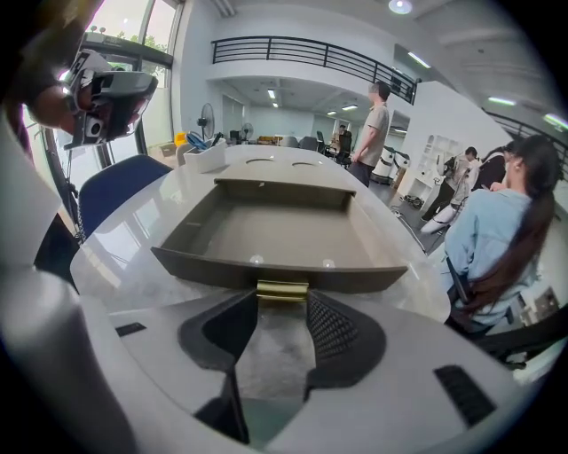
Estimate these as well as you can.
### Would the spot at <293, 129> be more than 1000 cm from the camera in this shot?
nope

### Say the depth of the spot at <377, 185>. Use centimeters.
approx. 298.2 cm

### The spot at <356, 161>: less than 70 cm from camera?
nope

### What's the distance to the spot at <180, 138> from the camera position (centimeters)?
approx. 203.8 cm

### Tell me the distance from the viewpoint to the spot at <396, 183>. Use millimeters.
approx. 2916 mm

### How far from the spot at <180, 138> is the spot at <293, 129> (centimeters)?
approx. 547.6 cm

